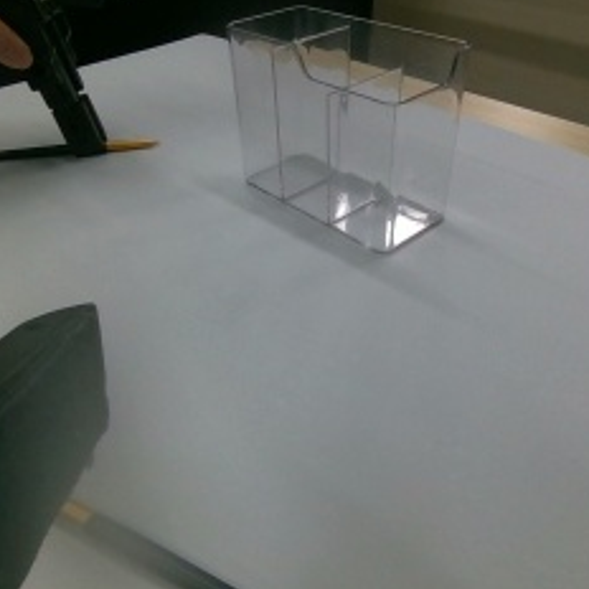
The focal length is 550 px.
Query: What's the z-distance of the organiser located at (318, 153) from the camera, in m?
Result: Maybe 0.302 m.
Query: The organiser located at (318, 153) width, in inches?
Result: Maybe 5.1 in.
